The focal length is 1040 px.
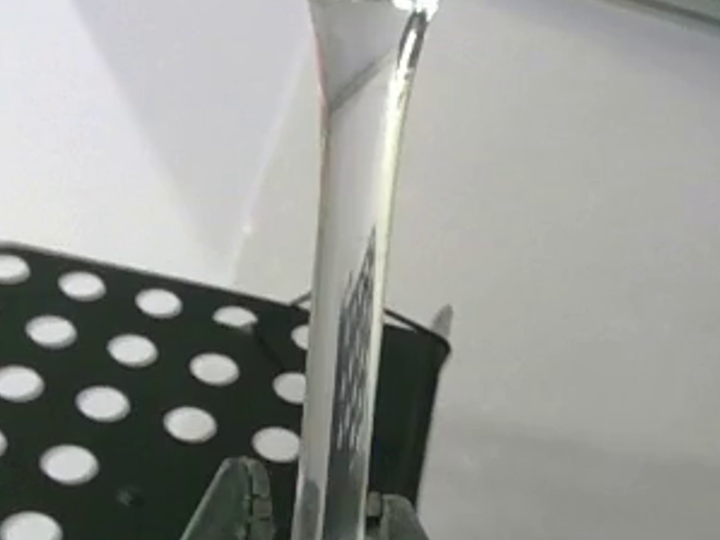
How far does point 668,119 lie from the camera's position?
0.86 meters

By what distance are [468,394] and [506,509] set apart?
0.09 m

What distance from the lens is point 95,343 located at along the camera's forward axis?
528 mm

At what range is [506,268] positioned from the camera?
79.1 cm

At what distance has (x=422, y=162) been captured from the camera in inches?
32.30

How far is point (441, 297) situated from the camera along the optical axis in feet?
2.55

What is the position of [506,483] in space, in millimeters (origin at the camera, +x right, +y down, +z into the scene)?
(104, 151, 723)

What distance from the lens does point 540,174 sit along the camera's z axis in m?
0.83

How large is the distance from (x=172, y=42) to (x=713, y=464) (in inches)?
20.58

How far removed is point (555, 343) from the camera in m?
0.77

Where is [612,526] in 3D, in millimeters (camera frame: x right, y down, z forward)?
(178, 181, 717)

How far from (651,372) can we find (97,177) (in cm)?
43.6

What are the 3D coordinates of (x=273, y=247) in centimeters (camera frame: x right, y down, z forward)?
(-6.4, -1.5, 77.6)

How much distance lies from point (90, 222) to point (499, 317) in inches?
12.17

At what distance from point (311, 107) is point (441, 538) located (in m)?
0.35

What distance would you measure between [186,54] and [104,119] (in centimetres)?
8.5

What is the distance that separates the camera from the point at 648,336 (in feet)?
2.56

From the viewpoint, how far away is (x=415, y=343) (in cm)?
54.4
